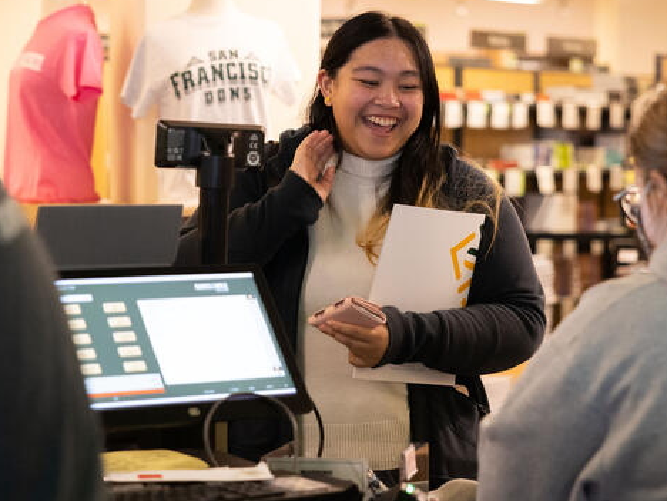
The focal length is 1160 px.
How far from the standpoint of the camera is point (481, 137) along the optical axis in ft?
25.7

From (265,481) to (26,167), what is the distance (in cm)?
351

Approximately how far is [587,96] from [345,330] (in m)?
6.36

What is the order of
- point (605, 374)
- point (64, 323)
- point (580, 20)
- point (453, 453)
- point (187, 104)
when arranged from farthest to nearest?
point (580, 20) → point (187, 104) → point (453, 453) → point (605, 374) → point (64, 323)

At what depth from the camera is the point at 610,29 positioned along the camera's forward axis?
16209 millimetres

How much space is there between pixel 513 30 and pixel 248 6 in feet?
49.2

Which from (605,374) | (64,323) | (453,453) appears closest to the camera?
(64,323)

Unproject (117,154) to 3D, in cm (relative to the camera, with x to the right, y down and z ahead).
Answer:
(-92, -41, 502)

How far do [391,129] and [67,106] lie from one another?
8.77ft

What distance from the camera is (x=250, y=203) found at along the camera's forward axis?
2340 millimetres

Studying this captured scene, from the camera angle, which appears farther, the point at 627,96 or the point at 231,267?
the point at 627,96

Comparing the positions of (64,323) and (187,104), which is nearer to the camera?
(64,323)

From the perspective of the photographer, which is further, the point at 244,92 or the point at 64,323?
the point at 244,92

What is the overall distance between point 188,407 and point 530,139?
21.7 ft

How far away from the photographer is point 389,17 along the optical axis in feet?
7.71

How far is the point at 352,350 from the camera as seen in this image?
78.9 inches

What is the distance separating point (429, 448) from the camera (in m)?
2.12

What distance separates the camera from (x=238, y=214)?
228 centimetres

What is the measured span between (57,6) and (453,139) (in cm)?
305

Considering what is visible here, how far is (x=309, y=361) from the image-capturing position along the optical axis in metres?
2.21

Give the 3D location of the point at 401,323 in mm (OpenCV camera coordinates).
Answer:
(120, 129, 2046)

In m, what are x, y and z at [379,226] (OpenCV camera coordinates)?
(0.09, -0.05, 2.28)

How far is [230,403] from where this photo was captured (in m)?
1.65
